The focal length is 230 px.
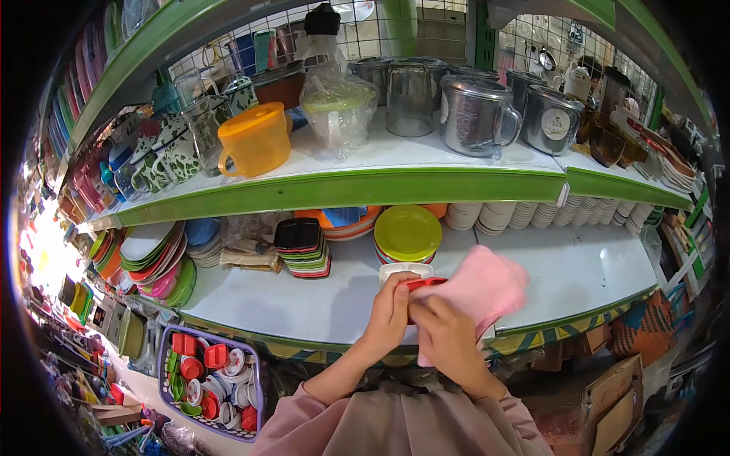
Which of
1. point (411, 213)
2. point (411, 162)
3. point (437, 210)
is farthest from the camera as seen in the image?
point (437, 210)

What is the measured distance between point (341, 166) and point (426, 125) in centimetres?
13.6

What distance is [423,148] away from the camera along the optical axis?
26.6cm

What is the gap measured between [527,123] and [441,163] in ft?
0.539

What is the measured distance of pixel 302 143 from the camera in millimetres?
302

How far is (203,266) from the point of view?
23.35 inches

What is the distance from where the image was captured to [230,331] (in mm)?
626

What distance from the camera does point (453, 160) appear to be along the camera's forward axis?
24.2 cm

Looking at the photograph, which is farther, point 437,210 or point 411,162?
point 437,210

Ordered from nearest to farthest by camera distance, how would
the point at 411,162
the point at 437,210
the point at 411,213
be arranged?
the point at 411,162, the point at 411,213, the point at 437,210

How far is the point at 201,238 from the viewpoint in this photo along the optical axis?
0.521m

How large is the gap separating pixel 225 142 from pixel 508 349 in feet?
2.491

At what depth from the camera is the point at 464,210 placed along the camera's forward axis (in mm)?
549

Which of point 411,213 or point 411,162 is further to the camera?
point 411,213

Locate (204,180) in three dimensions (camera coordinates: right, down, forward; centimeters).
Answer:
(-26.5, -7.7, 28.8)

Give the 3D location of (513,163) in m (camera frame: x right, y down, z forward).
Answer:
(0.167, -0.080, 0.237)

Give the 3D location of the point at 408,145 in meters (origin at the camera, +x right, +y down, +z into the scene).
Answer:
(0.041, -0.102, 0.271)

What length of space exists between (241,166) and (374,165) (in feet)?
0.528

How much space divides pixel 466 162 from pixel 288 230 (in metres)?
0.386

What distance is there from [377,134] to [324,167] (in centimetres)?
9.5

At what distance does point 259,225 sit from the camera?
51.3 cm

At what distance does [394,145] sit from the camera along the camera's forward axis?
27.4 cm
